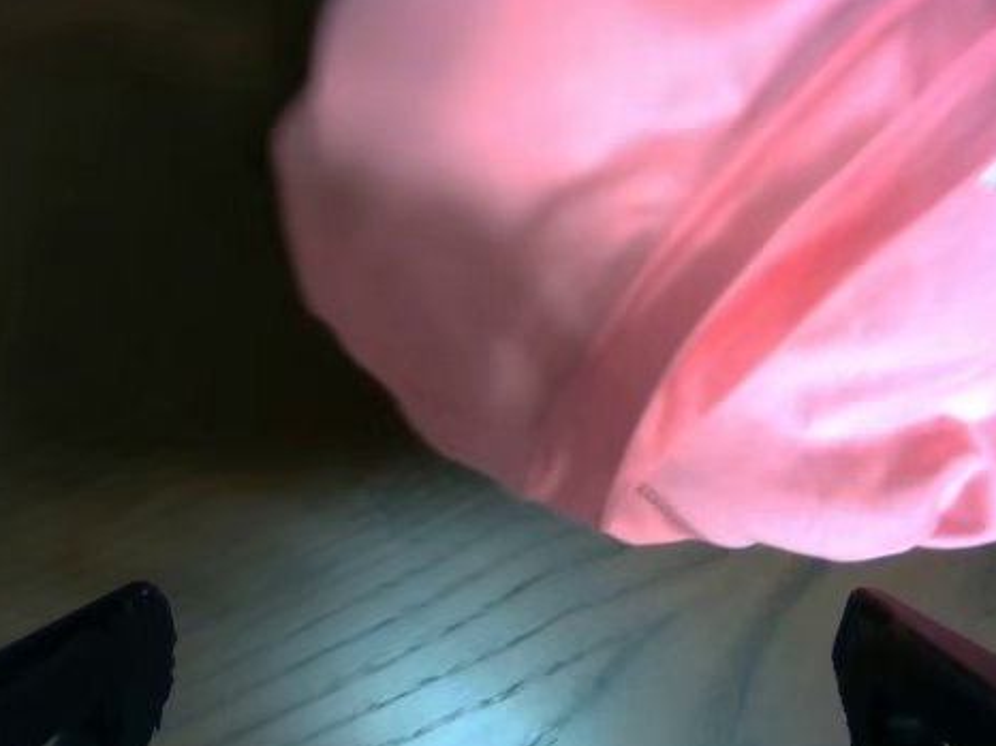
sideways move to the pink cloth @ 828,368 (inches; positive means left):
-2.9
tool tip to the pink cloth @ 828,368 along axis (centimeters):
6.6
